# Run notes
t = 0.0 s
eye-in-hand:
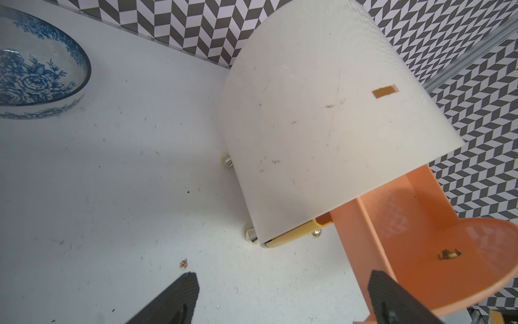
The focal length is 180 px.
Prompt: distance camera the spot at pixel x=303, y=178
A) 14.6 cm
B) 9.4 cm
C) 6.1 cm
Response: A) 14.6 cm

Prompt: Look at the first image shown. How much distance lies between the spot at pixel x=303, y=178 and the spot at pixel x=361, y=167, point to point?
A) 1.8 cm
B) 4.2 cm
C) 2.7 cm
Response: B) 4.2 cm

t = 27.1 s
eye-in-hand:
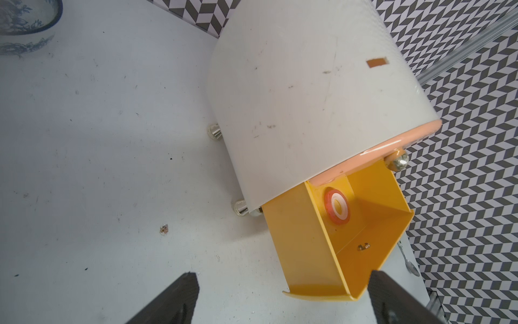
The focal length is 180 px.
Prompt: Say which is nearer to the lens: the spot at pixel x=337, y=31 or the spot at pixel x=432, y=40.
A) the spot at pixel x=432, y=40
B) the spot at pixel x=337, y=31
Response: B) the spot at pixel x=337, y=31

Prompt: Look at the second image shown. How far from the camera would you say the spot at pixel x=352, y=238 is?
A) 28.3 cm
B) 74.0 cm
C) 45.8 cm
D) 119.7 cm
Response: A) 28.3 cm

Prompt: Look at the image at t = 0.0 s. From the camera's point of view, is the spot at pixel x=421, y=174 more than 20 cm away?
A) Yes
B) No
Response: A) Yes

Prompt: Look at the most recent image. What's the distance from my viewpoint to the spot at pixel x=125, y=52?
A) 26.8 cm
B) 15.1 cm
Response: A) 26.8 cm

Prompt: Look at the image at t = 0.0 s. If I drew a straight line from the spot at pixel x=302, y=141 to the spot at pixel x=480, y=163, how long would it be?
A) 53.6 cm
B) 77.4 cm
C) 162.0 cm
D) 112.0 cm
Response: B) 77.4 cm

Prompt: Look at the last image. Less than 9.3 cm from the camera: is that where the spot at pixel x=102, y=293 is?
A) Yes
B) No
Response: B) No

